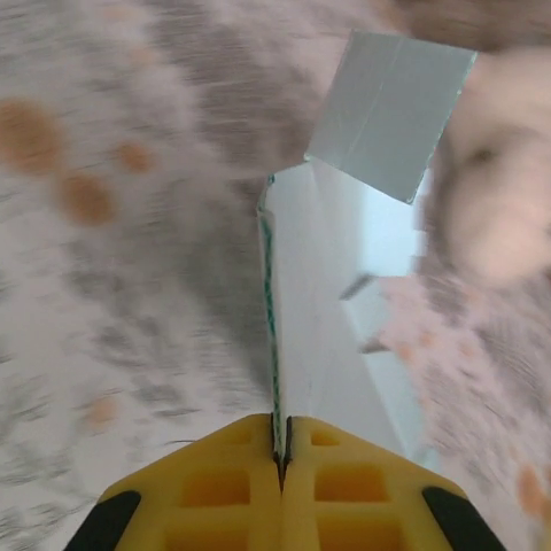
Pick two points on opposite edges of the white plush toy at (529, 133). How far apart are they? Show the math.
Real span ≈ 22.2 cm
Opposite edges: (497, 288), (548, 49)
Span in pixels = √((548 − 497)² + (288 − 49)²) = 244 px
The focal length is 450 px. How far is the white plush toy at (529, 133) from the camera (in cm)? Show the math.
Depth = focal length × real span ÷ span in pixels = 450 × 22.2 ÷ 244 = 40.9 cm
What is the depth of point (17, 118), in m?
0.22
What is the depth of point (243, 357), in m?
0.26
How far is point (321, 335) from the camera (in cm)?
29.5
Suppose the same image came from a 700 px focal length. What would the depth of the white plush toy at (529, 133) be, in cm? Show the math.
Depth = focal length × real span ÷ span in pixels = 700 × 22.2 ÷ 244 = 63.7 cm
